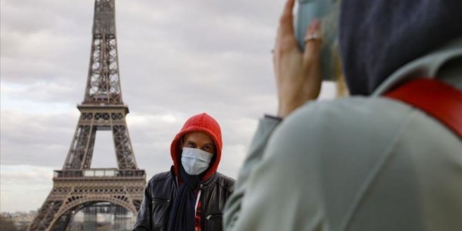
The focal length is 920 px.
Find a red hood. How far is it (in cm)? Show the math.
Pixel: (198, 127)
Opposite edges: (178, 175), (209, 116)
Apparent size = √((209 − 178)² + (175 − 116)²) = 67 px
Actual size ≈ 32.7 cm
Distance = focal length × actual size ÷ apparent size = 920 × 32.7 ÷ 67 = 449.0 cm
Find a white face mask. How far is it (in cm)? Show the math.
Pixel: (195, 161)
Opposite edges: (181, 158), (209, 162)
Apparent size = √((209 − 181)² + (162 − 158)²) = 28 px
Actual size ≈ 13.7 cm
Distance = focal length × actual size ÷ apparent size = 920 × 13.7 ÷ 28 = 450.1 cm
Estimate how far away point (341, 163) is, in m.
2.041
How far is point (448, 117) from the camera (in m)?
2.060
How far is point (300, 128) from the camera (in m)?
2.051
